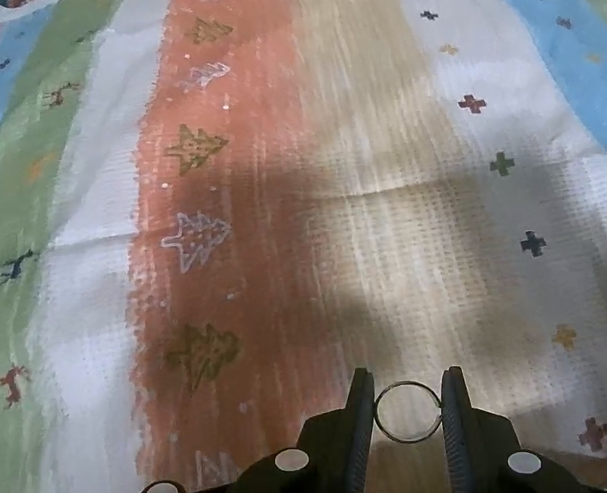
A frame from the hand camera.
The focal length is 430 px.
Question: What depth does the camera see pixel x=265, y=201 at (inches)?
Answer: 9.8

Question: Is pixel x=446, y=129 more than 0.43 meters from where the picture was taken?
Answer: no

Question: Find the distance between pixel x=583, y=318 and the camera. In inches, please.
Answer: 7.7

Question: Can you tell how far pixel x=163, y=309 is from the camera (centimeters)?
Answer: 22.2

